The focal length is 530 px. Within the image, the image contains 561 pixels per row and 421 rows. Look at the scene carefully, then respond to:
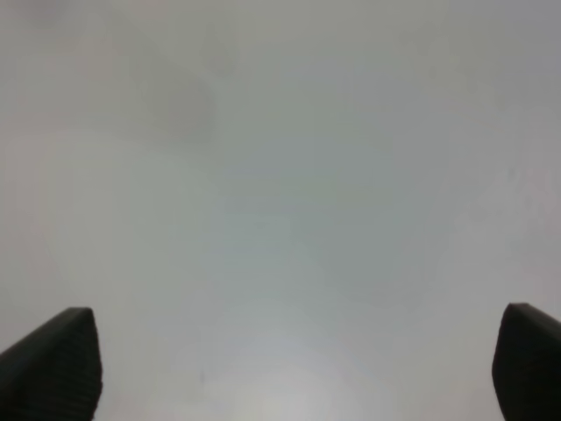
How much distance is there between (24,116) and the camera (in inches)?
10.19

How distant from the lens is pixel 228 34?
25.6cm

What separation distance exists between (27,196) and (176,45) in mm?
105

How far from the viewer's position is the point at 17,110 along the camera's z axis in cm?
25.8

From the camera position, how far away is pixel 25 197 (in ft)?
0.87

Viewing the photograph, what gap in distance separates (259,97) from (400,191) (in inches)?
3.38

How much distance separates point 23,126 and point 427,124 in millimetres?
198

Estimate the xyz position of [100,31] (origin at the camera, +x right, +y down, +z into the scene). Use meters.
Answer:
(-0.085, -0.083, 0.255)

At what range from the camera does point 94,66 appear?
0.845 feet

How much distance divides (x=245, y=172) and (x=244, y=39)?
6.4cm

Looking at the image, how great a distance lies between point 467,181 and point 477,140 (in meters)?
0.02

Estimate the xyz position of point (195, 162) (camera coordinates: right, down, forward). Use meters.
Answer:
(-0.042, -0.022, 0.268)

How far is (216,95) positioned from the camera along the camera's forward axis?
262 millimetres

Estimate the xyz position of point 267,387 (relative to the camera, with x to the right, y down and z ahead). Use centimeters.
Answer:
(-0.6, 9.7, 28.9)

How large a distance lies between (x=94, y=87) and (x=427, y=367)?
226mm

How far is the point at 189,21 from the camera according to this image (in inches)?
10.04

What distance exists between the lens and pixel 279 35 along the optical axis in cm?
25.8

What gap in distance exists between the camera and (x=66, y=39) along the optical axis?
0.836 ft
